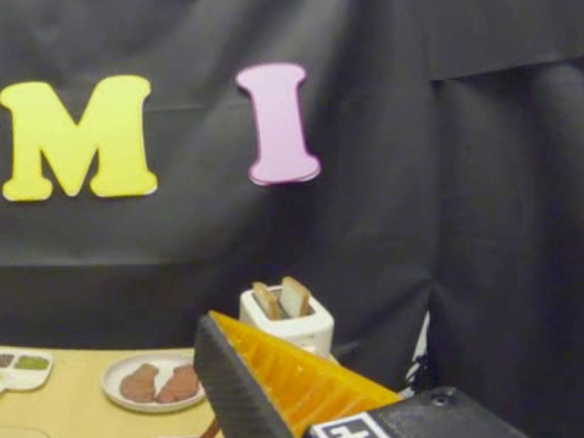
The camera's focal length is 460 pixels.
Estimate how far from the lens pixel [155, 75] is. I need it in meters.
0.966 m.
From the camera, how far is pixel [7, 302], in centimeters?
Maybe 88.0 cm.
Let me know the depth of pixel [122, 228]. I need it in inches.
I'd say 37.8 in.
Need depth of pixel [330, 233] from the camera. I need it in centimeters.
About 112.1 cm.
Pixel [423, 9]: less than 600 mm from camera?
nope
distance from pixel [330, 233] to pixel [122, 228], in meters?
About 0.501 m, straight-line.
